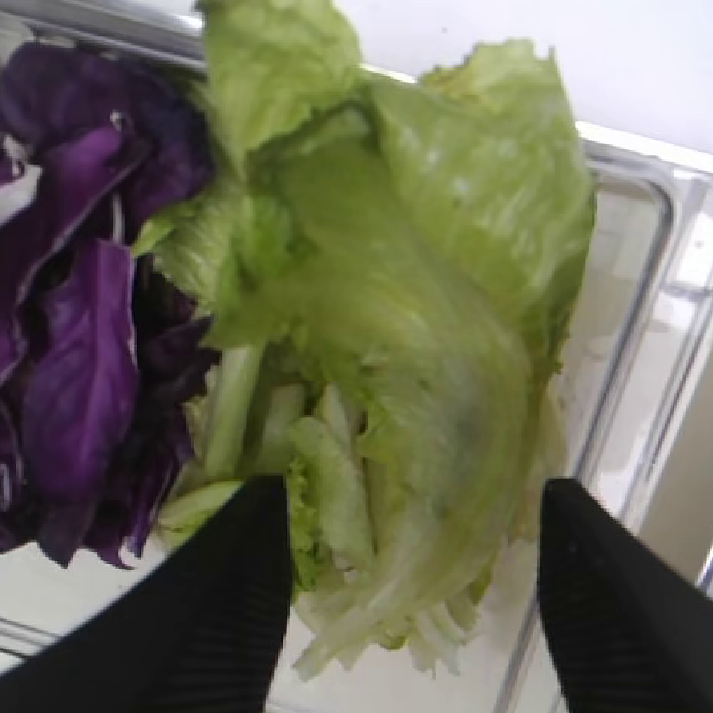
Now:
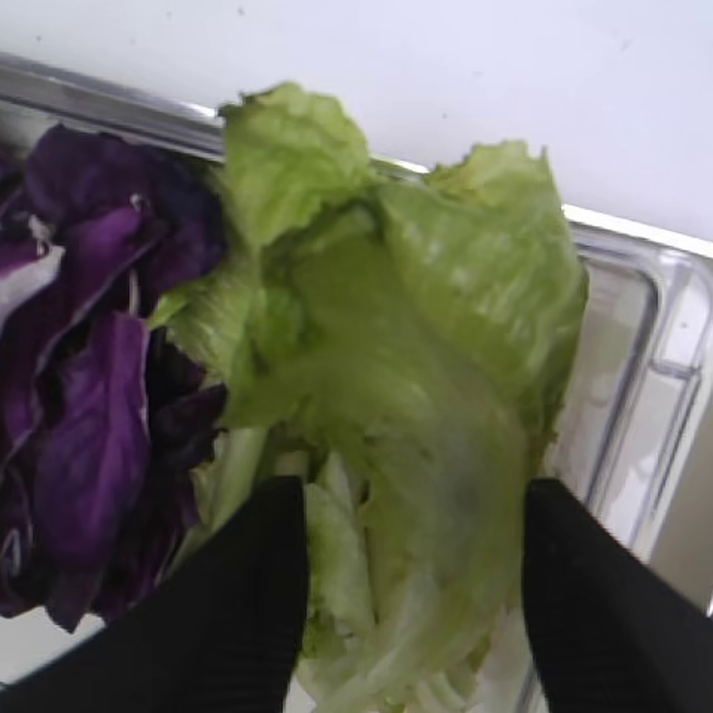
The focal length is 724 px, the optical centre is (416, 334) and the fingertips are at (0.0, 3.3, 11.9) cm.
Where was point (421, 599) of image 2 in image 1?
[421, 530]
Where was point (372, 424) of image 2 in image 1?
[369, 353]
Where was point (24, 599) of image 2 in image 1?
[15, 534]
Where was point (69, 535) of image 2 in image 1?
[59, 470]
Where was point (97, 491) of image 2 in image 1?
[86, 426]
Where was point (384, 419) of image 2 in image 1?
[381, 347]
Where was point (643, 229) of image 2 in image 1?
[657, 146]
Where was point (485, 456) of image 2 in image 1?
[486, 385]
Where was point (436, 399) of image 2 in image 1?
[435, 326]
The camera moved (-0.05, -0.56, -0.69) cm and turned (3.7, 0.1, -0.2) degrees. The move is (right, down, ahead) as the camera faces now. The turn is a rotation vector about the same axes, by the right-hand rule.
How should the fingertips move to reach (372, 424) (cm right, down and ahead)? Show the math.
Same point in image 1: (369, 353)
Lens distortion: small
With the camera's turn undone = (369, 353) rotated by (-3.7, -0.1, 0.2) degrees = (367, 400)
Disparity in y = 400 - 424 = -24 px
Pixels from centre = 400 - 334 = 66 px
Depth = (focal length * move down - pixels from centre * move ahead) / disparity = (724 * (-0.56) - 66 * (-0.69)) / (-24) = (-405.44 - (-45.54)) / (-24) = -359.9 / (-24) = 15.0 cm
Right of the camera = (x - centre x) * depth / focal length = (372 - 416) * 15.0 / 724 = -0.9 cm
Down from the camera = (y - centre y) * depth / focal length = (424 - 334) * 15.0 / 724 = 1.9 cm
Offset = (right, down, depth) - fingertips = (-0.9, 1.9, 15.0) - (0.0, 3.3, 11.9) = (-0.9, -1.4, 3.1) cm
Would the fingertips close on that exact spot? no
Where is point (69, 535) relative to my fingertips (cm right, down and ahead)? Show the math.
Same point in image 1: (59, 470)
Lens distortion: small
With the camera's turn undone = (59, 470) rotated by (-3.7, -0.1, 0.2) degrees = (52, 518)
Disparity in x = 52 - 69 = -17 px
Pixels from centre = 52 - 416 = -364 px
Depth = (focal length * move right - pixels from centre * move ahead) / disparity = (724 * (-0.05) - (-364) * (-0.69)) / (-17) = (-36.2 - 251.16) / (-17) = -287.36 / (-17) = 16.9 cm
Right of the camera = (x - centre x) * depth / focal length = (69 - 416) * 16.9 / 724 = -8.1 cm
Down from the camera = (y - centre y) * depth / focal length = (535 - 334) * 16.9 / 724 = 4.7 cm
Offset = (right, down, depth) - fingertips = (-8.1, 4.7, 16.9) - (0.0, 3.3, 11.9) = (-8.1, 1.4, 5.0) cm
Would the fingertips close on that exact spot? no
